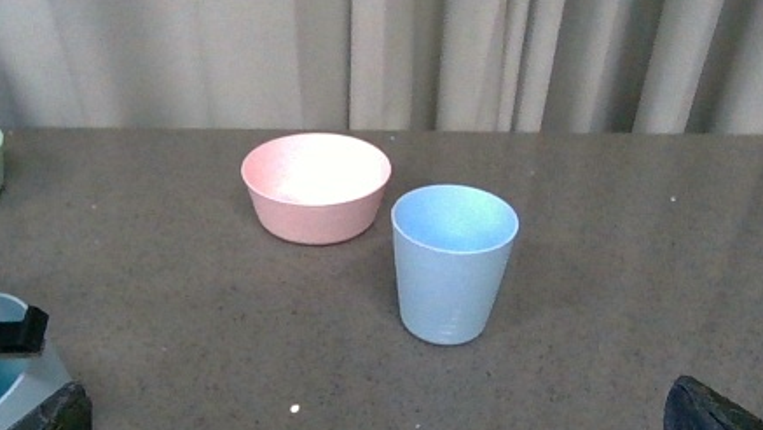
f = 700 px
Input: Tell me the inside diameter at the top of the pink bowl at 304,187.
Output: 0.114 metres
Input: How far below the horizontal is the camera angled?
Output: 31 degrees
